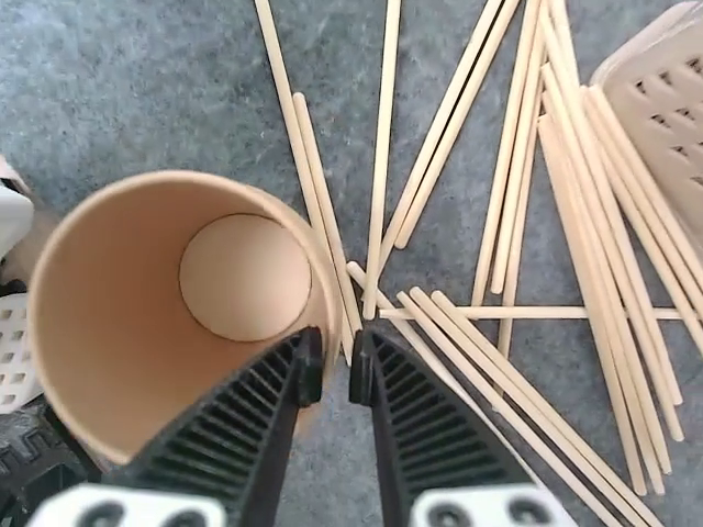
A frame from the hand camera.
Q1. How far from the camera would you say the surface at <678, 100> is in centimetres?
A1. The surface at <678, 100> sits about 18.6 centimeters away.

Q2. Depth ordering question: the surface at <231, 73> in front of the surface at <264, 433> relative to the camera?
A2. No.

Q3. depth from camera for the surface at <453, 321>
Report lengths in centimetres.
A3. Maybe 23.3 centimeters.

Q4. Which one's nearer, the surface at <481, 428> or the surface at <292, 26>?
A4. I'd say the surface at <481, 428>.

